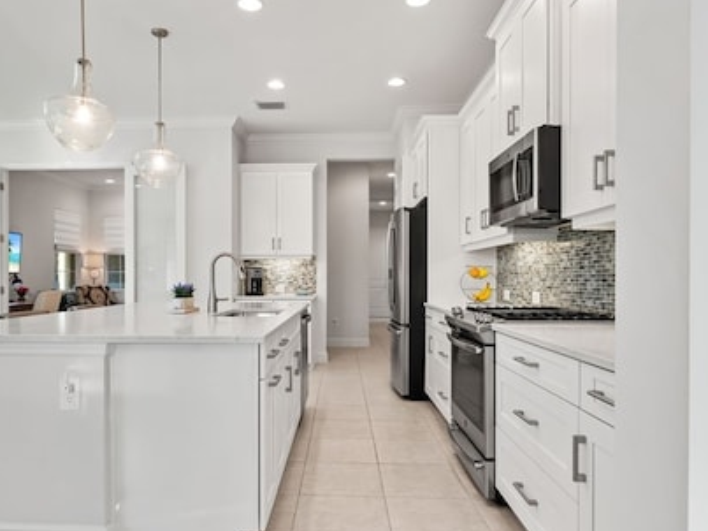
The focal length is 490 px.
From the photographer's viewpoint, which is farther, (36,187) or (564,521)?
(36,187)

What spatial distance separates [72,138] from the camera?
268 centimetres

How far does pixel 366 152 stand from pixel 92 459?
5197 mm

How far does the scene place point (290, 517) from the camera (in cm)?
218

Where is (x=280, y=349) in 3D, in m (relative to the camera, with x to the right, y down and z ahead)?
(-0.37, 0.41, 2.37)

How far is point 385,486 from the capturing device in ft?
8.44

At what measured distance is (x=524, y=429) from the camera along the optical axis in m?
1.99

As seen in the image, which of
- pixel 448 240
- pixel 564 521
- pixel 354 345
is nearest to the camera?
pixel 564 521

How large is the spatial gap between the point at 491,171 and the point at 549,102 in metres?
0.74

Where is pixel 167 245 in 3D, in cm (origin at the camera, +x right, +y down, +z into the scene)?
(-217, -23, 559)

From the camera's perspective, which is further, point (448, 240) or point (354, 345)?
point (354, 345)

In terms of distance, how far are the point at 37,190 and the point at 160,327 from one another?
25.1ft

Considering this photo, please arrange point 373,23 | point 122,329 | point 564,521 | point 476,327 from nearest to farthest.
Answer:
point 564,521 → point 122,329 → point 476,327 → point 373,23

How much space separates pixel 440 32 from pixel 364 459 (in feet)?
9.94

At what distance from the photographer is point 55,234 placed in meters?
8.47

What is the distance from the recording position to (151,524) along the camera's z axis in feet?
6.08

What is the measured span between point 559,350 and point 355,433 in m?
2.08

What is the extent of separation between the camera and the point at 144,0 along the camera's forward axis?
3.17 m

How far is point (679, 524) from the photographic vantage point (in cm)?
67

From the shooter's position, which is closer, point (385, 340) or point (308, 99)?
point (308, 99)

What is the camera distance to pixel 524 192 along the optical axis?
2462mm

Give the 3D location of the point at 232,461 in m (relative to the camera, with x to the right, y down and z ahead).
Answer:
(-0.48, 0.77, 1.87)

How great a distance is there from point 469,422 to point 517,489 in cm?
56
